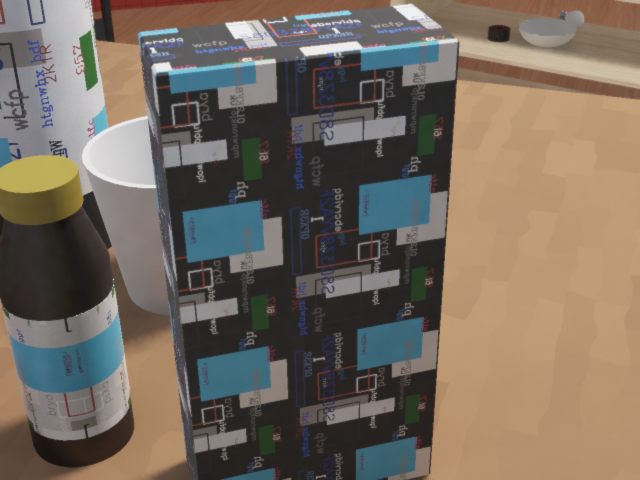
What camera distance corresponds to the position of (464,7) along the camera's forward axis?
2.112 m

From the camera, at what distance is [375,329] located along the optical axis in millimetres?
335

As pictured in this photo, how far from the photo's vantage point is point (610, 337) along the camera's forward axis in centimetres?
45.9

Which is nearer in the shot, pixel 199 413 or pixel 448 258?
pixel 199 413

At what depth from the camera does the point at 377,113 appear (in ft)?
0.958

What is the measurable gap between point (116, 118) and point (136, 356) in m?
0.289

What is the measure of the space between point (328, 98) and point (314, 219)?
4.2 centimetres

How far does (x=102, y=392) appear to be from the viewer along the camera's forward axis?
37.5 cm

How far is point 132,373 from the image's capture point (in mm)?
440

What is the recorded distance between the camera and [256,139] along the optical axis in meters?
0.284

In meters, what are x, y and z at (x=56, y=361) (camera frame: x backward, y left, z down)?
(-0.359, 0.100, 0.046)

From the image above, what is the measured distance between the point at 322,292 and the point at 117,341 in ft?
0.335

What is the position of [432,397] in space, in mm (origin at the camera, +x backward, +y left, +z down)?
(-360, -43, 60)

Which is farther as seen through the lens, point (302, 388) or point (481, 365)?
point (481, 365)

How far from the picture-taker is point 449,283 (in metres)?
0.501

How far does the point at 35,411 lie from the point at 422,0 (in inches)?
69.33

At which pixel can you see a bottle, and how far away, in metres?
[62, 315], 0.350 metres

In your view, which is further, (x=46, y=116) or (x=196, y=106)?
(x=46, y=116)
